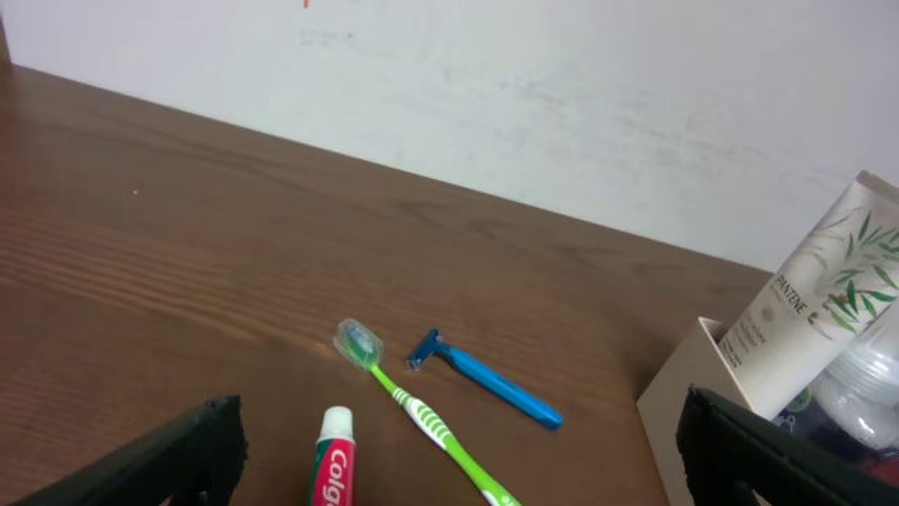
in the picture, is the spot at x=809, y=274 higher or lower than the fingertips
higher
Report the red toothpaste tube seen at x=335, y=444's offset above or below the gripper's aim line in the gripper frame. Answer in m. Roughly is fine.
down: 0.12 m
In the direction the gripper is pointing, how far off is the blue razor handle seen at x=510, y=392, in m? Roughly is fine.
0.17 m
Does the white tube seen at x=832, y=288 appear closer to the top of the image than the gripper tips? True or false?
true
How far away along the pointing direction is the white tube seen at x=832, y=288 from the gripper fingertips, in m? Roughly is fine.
0.14 m
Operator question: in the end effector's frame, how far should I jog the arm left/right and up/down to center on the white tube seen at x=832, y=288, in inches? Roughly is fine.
right: 8 in; down: 2 in
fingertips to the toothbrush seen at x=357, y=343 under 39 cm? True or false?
true
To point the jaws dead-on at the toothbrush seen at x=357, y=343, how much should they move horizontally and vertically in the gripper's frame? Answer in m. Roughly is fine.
left: 0.07 m; down: 0.12 m
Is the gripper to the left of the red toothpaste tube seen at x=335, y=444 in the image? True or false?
false
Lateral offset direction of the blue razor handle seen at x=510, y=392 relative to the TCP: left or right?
right
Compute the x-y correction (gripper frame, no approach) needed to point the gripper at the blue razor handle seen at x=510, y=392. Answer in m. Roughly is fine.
right: 0.04 m; down: 0.15 m
